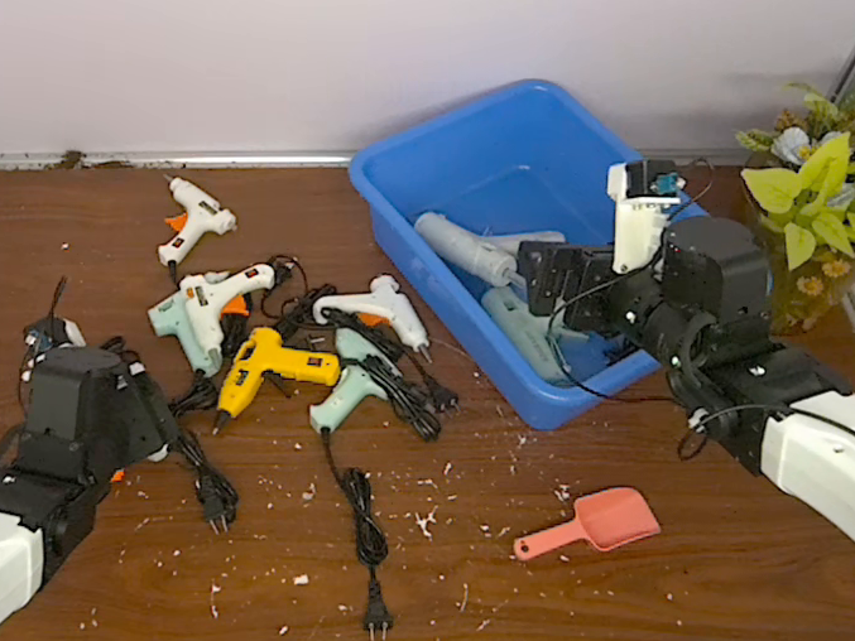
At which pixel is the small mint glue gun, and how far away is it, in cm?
(358, 382), 99.7 cm
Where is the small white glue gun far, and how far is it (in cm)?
(202, 213), 117.2 cm
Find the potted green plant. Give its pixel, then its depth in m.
(825, 181), 0.872 m
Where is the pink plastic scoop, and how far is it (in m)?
(620, 515), 0.912 m
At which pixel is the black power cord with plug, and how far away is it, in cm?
(371, 543), 89.7 cm
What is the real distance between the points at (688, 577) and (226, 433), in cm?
48.2
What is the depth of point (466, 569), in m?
0.889
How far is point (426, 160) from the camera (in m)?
1.099
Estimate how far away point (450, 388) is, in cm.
101.9
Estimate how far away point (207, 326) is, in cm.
102.3
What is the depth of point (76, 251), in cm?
115.6
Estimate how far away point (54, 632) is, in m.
0.862
